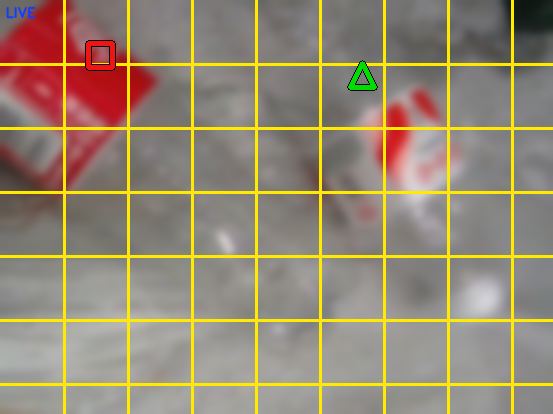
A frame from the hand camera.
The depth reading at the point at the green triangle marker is 0.280 m.
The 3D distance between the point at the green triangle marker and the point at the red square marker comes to 0.125 m.
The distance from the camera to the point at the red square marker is 0.210 m.
